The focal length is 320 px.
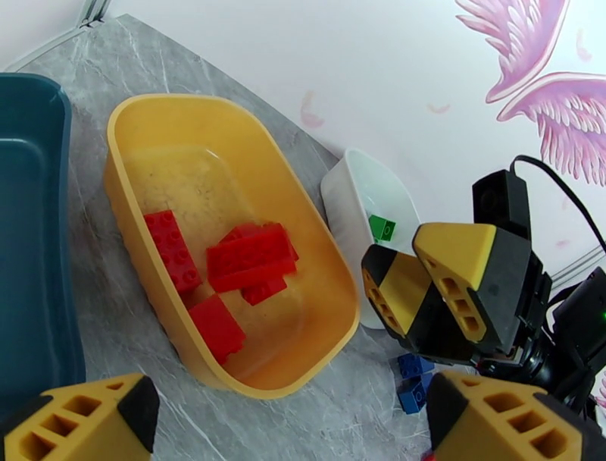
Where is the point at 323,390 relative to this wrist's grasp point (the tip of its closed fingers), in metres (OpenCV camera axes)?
(0.025, 0.097, 0.188)

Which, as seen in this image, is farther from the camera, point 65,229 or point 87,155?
point 87,155

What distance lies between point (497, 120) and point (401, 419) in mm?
475

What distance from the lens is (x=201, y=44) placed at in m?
0.39

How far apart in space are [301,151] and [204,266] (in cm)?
26.3

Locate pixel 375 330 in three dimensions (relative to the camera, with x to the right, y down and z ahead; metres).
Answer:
(0.100, 0.114, 0.373)

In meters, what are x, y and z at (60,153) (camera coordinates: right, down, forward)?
(-0.142, -0.051, 0.147)

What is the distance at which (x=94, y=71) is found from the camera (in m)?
0.26

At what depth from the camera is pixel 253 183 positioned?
0.32m

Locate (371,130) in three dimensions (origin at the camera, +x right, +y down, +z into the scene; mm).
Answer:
(123, -170, 477)

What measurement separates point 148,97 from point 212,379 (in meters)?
0.21

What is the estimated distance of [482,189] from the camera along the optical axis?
0.21 metres

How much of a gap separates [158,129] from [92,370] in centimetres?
20.5

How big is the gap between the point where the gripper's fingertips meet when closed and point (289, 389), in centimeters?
10.1

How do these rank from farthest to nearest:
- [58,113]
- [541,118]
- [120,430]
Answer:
[541,118]
[58,113]
[120,430]

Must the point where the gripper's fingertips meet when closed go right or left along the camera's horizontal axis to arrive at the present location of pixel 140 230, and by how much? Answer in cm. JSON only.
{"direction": "left", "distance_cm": 9.0}

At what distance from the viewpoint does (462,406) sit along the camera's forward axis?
69 millimetres

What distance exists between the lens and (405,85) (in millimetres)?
410

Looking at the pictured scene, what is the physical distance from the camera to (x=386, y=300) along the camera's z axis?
0.657 feet

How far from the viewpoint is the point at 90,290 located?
18.5 cm

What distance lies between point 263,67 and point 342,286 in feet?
1.11

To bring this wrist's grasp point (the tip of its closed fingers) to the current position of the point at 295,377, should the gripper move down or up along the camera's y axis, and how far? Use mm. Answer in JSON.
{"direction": "down", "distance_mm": 43}

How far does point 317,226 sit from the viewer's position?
0.940ft

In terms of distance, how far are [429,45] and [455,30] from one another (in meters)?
0.05

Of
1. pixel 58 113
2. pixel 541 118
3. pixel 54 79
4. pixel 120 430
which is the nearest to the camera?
pixel 120 430

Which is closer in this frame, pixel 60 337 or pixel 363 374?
pixel 60 337

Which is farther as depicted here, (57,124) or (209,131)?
(209,131)
